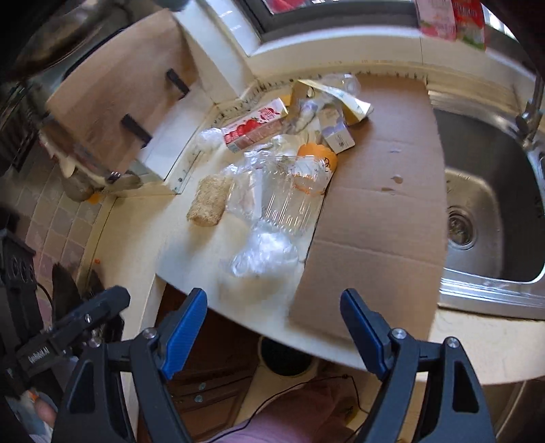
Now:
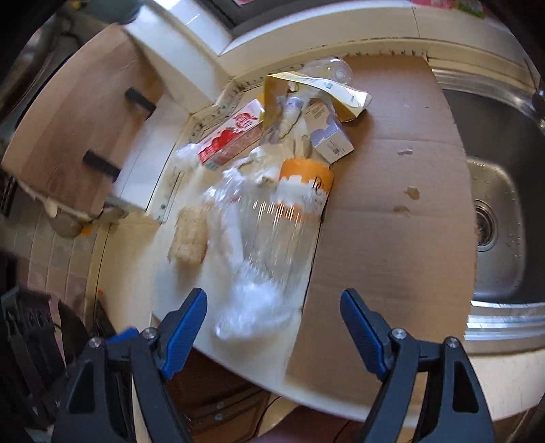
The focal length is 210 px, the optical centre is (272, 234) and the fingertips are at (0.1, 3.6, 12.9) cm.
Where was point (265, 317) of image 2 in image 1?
[277, 258]
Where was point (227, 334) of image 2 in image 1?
[244, 271]
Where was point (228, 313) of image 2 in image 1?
[245, 254]
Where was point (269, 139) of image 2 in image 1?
[286, 132]
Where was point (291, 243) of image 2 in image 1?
[302, 205]
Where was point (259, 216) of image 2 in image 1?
[277, 183]
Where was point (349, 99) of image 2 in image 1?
[355, 107]
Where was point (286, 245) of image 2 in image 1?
[298, 206]
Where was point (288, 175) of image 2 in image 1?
[304, 155]
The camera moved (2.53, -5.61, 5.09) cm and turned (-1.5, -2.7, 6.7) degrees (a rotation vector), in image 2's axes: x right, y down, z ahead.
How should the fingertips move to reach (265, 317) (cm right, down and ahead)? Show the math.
In image 1: (277, 258)
Lens distortion: small
Without the rotation = (277, 258) rotated by (1.5, 2.7, -6.7) degrees = (289, 251)
Shift in y = 251 − 317 = -66 px
Pixels from centre = 251 − 234 = 17 px
Depth = (focal length × move down − pixels from centre × move ahead) / shift = (210 × (-5.61) − 17 × 5.09) / (-66) = (-1178.1 − 86.53) / (-66) = -1264.63 / (-66) = 19.2 cm
Right of the camera ≈ -0.7 cm
Down from the camera ≈ 8.1 cm
Offset = (right, down, depth) − fingertips = (-0.7, 8.1, 19.2) − (0.1, 3.6, 12.9) = (-0.8, 4.5, 6.3) cm
Between the fingers? no
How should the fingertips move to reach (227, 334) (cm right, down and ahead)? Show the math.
In image 1: (244, 271)
Lens distortion: too large to triangulate
Estimated depth ≈ 18.7 cm
Right of the camera ≈ -4.4 cm
Down from the camera ≈ 9.9 cm
Offset = (right, down, depth) − fingertips = (-4.4, 9.9, 18.7) − (0.1, 3.6, 12.9) = (-4.5, 6.3, 5.8) cm
Between the fingers? no
